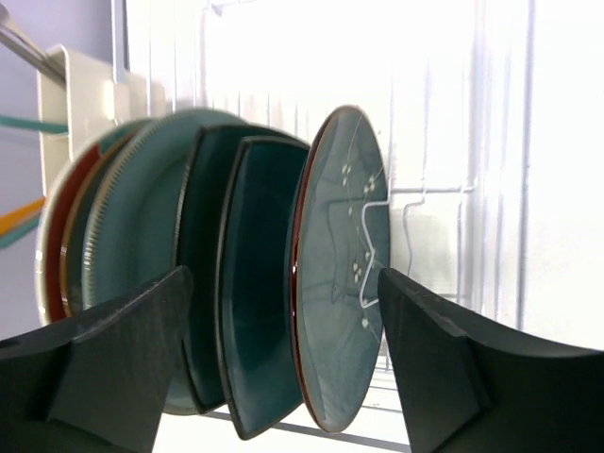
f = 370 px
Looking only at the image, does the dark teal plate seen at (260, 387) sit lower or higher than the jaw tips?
lower
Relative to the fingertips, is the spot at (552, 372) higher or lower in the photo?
lower
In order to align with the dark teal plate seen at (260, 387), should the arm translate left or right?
left
